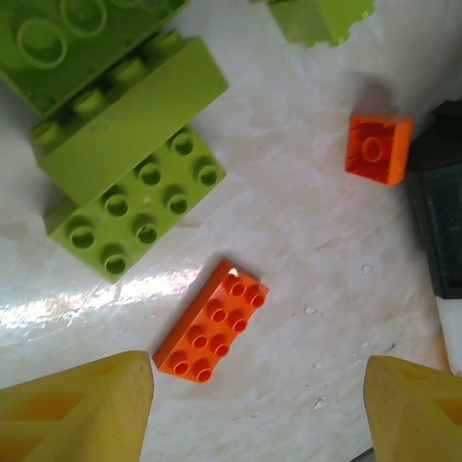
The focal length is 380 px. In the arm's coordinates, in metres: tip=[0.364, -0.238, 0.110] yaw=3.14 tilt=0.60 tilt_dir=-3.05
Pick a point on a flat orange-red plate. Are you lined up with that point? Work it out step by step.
Flat orange-red plate: pixel (213, 320)
Spot straight below the gripper: (153, 258)
Error right in the picture ≈ 0.027 m
Error up in the picture ≈ -0.044 m
Picture right, in the arm's axes = (cos(yaw), sin(yaw)) = (cos(3.14), sin(3.14)) = (-1.000, 0.002)
Picture up, in the arm's axes = (-sin(yaw), cos(yaw)) = (-0.002, -1.000)
Move = error right × picture right + error up × picture up = 0.027 × (-1.000, 0.002) + (-0.044) × (-0.002, -1.000) = (-0.027, 0.044) m
New position = tip + move = (0.364, -0.238) + (-0.027, 0.044) = (0.337, -0.194) m
Length of the move = √((-0.027)² + 0.044²) = 0.052 m
Lined up (within 0.02 m)? 0.052 ≥ 0.02, so no
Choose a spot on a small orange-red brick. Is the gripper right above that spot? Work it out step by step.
Small orange-red brick: pixel (378, 146)
Spot straight below the gripper: (153, 258)
Error right in the picture ≈ 0.120 m
Error up in the picture ≈ 0.033 m
Picture right, in the arm's axes = (cos(yaw), sin(yaw)) = (cos(3.14), sin(3.14)) = (-1.000, 0.002)
Picture up, in the arm's axes = (-sin(yaw), cos(yaw)) = (-0.002, -1.000)
Move = error right × picture right + error up × picture up = 0.120 × (-1.000, 0.002) + 0.033 × (-0.002, -1.000) = (-0.120, -0.033) m
New position = tip + move = (0.364, -0.238) + (-0.120, -0.033) = (0.244, -0.271) m
Length of the move = √((-0.120)² + (-0.033)²) = 0.124 m
Lined up (within 0.02 m)? 0.124 ≥ 0.02, so no
